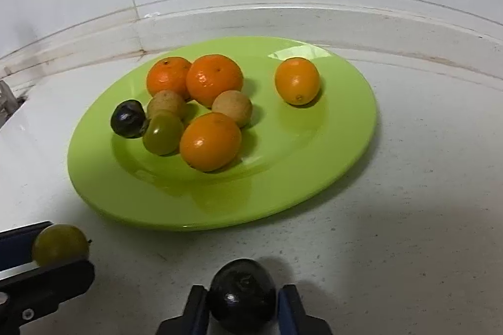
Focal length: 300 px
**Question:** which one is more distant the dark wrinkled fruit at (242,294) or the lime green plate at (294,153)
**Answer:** The lime green plate.

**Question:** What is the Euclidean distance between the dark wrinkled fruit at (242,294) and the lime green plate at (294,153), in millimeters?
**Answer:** 91 mm.

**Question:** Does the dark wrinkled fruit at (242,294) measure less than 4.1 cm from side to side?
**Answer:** Yes.

